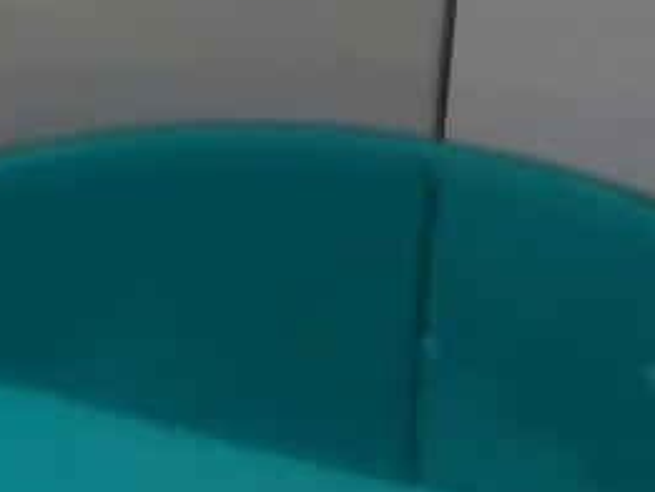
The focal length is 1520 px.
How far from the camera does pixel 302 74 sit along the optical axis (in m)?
0.492

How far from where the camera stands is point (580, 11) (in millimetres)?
456

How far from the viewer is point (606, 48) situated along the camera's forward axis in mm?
460

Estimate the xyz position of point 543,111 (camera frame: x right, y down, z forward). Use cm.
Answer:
(6.5, -4.1, 47.7)

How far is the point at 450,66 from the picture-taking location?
47.8cm

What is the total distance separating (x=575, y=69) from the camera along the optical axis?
0.466m

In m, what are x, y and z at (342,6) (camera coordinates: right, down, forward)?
(0.004, -0.073, 0.476)

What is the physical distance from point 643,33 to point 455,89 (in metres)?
0.059

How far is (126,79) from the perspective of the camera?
508 mm

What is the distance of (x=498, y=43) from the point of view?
469mm

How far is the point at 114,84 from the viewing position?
0.510 meters

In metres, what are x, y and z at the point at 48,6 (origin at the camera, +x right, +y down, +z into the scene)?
(-0.091, -0.078, 0.498)

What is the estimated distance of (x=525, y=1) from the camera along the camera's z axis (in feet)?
1.505
